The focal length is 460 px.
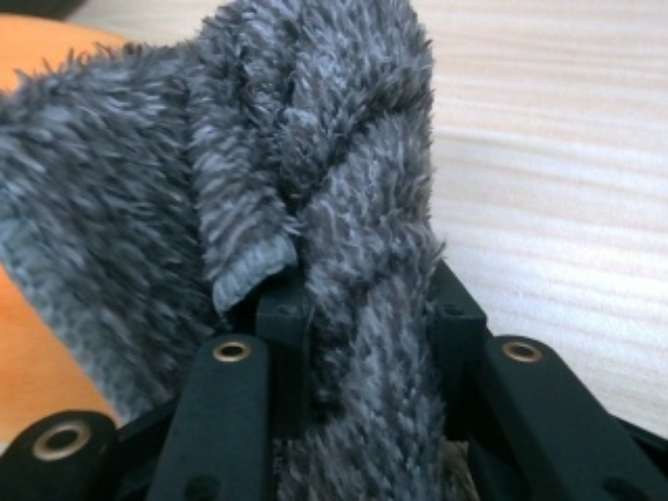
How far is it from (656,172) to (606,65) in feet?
0.194

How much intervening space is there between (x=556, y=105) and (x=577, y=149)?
0.97 inches

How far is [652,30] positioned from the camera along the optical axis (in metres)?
0.207

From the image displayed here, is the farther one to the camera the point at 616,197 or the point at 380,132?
the point at 616,197

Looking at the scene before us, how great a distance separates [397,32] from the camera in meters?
0.090

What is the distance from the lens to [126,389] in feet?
0.283

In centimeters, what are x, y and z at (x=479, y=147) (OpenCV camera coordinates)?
(5.9, -4.2, 18.9)

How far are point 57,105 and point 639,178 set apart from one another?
0.613 feet

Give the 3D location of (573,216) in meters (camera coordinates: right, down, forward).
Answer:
(0.086, -0.012, 0.168)

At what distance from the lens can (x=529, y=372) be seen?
6.7 centimetres

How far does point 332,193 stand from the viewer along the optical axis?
0.083 meters

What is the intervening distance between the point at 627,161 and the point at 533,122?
0.124 feet

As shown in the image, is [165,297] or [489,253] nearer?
[165,297]

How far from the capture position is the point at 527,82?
20.3cm

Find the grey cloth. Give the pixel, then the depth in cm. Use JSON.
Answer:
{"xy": [289, 178], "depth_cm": 8.5}

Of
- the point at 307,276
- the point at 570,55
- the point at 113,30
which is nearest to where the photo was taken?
the point at 307,276

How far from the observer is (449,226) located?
0.566 ft

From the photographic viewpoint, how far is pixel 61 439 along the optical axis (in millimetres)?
57
